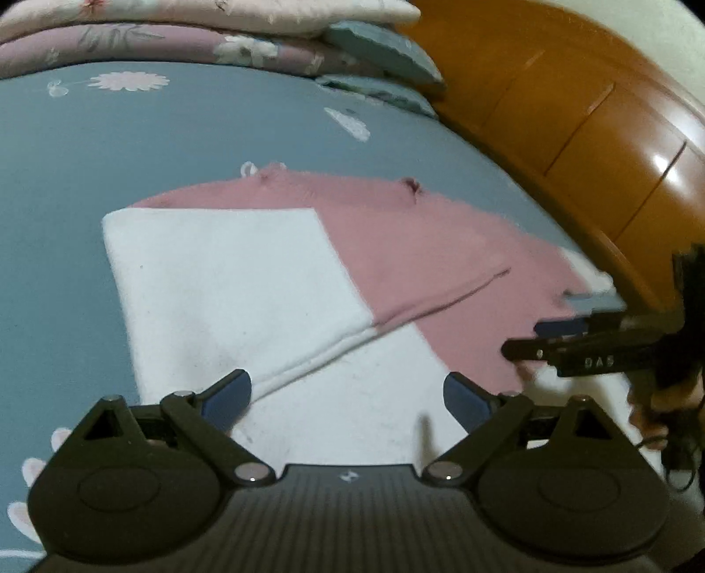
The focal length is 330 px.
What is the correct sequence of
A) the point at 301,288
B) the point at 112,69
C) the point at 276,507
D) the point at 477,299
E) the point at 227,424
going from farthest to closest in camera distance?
the point at 112,69, the point at 477,299, the point at 301,288, the point at 227,424, the point at 276,507

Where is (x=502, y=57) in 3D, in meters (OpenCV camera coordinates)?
(0.485, -0.758, 0.745)

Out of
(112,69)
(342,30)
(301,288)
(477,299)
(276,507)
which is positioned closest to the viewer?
(276,507)

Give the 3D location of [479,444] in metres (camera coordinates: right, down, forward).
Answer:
(0.031, 0.036, 0.069)

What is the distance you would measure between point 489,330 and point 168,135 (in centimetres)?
37.3

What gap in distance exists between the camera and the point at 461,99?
0.880 m

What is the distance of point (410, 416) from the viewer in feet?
0.571

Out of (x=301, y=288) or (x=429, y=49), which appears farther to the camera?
(x=429, y=49)

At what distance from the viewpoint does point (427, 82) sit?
0.874 metres

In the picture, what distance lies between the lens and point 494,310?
0.920 ft

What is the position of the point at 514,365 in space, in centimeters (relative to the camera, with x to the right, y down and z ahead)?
(13.6, 5.6, 24.2)

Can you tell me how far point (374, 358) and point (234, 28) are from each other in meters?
0.822

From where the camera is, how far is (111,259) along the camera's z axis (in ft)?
0.518

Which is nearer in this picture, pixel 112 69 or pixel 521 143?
pixel 112 69

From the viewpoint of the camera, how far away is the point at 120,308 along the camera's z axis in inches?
5.91

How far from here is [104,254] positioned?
0.543ft

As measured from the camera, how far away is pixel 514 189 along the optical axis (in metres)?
0.718

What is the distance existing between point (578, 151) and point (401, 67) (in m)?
0.562

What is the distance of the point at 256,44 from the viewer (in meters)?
0.599

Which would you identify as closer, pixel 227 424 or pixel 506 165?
pixel 227 424

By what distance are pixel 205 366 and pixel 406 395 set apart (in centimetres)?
11.2

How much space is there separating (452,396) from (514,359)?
134 millimetres

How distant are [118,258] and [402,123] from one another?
0.717m
